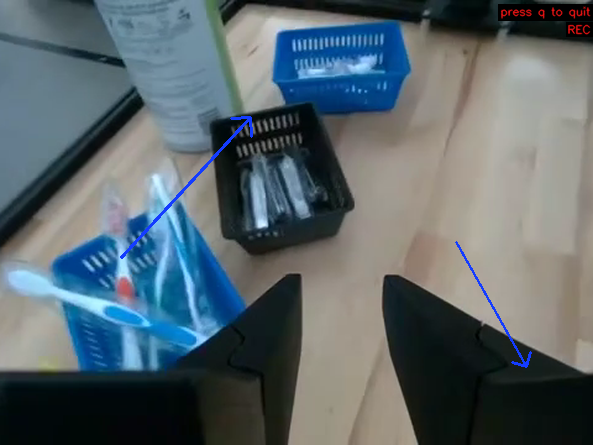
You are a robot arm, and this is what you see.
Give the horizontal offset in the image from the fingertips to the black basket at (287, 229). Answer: 1.1 in left.
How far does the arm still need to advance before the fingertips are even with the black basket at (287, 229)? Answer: 8.5 in.
